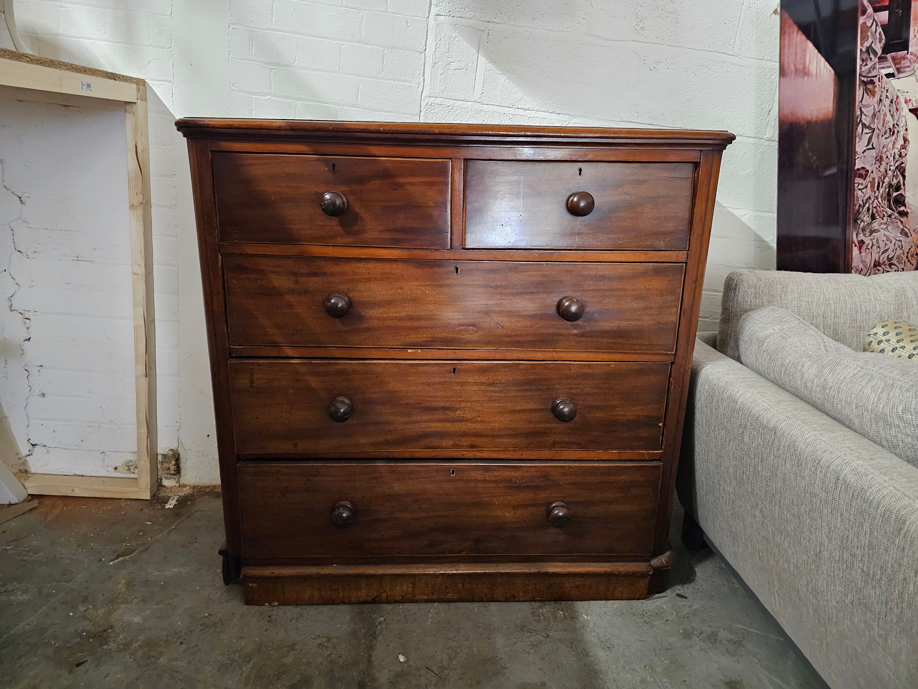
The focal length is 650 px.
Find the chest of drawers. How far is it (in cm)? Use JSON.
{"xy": [448, 354], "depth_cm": 149.7}
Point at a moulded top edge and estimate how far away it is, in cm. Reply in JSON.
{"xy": [441, 131], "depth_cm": 135.8}
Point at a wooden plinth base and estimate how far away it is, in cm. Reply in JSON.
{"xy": [443, 581], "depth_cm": 163.9}
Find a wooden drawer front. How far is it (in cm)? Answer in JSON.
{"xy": [451, 302], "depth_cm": 146.8}
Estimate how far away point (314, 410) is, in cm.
151.9
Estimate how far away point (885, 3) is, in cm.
194.6
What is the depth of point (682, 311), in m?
1.493
